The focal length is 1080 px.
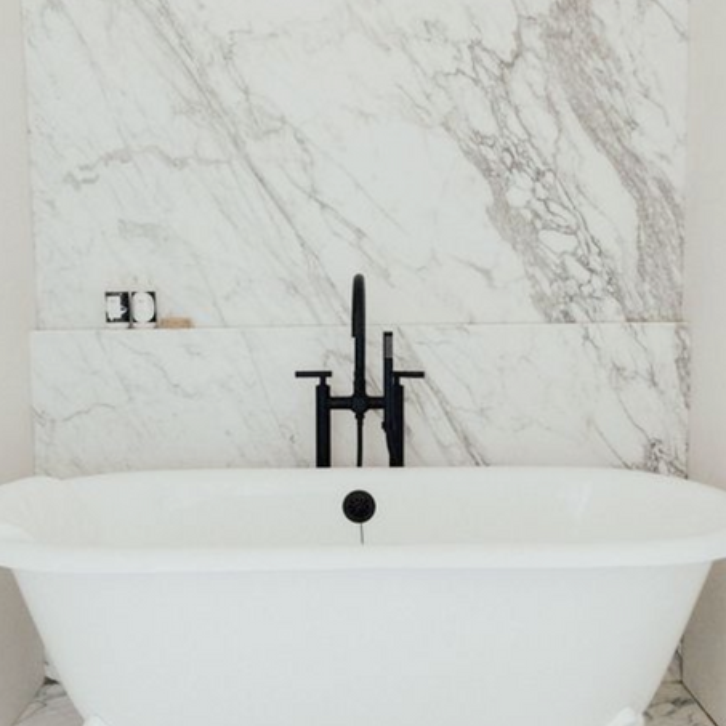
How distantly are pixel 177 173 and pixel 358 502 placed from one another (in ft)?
3.09

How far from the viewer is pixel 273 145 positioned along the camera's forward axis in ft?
8.79

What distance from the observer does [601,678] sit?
1898 millimetres

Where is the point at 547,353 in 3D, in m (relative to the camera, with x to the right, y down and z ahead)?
(0.45, -0.02, 2.67)

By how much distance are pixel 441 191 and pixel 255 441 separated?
0.77 meters

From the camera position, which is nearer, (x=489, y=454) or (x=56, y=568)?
(x=56, y=568)

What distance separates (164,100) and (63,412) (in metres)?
0.81

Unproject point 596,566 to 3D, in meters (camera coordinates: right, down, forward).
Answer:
(0.38, 0.33, 1.75)

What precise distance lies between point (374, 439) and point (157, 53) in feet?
3.57

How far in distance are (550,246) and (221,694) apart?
1.39 metres

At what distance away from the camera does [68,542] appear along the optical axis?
2218mm

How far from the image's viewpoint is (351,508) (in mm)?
2407

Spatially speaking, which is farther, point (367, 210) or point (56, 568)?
point (367, 210)

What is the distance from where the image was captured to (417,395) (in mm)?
2669

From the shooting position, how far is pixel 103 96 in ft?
8.76

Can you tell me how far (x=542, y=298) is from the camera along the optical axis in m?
2.71

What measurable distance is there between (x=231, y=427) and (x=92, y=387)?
36cm

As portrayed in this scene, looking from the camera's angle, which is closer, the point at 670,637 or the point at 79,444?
the point at 670,637

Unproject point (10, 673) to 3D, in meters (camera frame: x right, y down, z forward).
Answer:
(-0.81, 0.72, 2.49)

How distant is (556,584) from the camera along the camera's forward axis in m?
1.81

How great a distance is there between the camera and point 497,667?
1865mm
